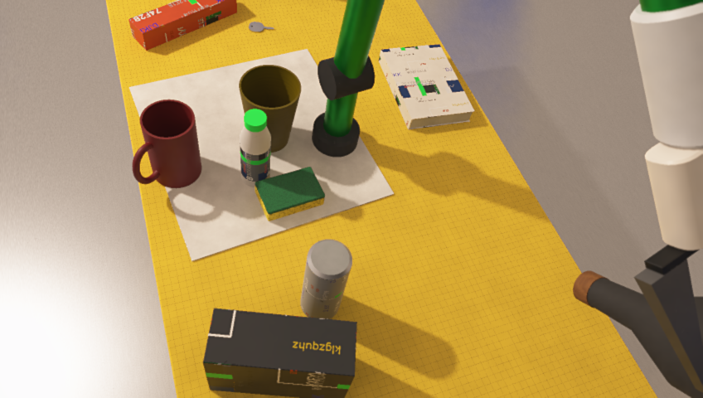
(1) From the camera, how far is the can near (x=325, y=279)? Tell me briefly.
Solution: Depth: 25.0 in.
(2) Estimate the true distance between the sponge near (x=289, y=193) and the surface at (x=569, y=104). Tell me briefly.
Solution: Just about 62.1 in.
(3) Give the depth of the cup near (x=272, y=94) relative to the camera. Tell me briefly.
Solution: About 34.3 in.
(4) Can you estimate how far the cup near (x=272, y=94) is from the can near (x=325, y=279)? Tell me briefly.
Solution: Just about 14.1 in.
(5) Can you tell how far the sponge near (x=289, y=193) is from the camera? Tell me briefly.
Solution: Somewhere near 32.2 in.
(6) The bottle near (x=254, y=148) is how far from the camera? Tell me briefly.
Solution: About 30.3 in from the camera.
